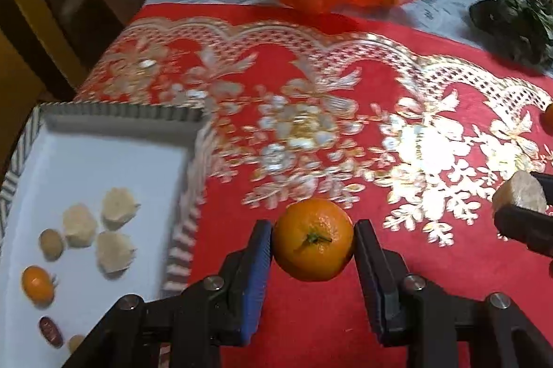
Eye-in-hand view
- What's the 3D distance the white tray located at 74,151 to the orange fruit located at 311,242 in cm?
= 27
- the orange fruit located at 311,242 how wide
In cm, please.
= 3
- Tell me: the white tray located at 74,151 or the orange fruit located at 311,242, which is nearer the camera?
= orange fruit
